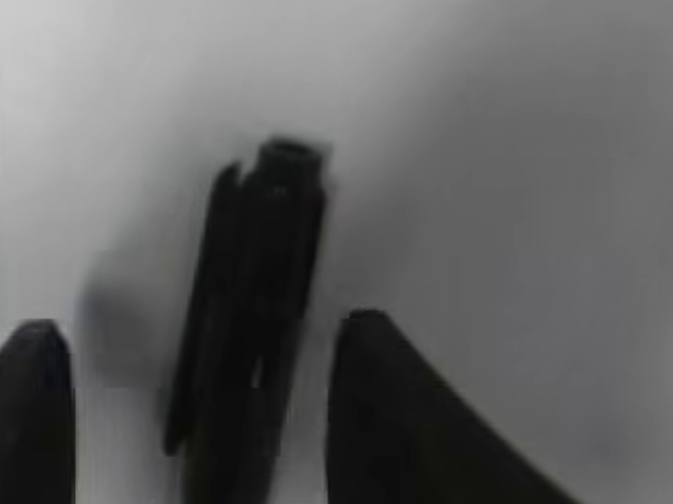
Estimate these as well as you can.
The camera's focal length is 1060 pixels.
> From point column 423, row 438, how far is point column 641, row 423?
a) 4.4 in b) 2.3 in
b)
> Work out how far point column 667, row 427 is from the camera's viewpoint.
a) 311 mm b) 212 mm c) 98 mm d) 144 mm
d)
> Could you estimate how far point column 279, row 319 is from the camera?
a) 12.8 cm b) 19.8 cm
a)
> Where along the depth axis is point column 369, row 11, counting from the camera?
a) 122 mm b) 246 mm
a)
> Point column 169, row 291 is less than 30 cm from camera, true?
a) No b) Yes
b)
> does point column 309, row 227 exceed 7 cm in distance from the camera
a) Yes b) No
a)
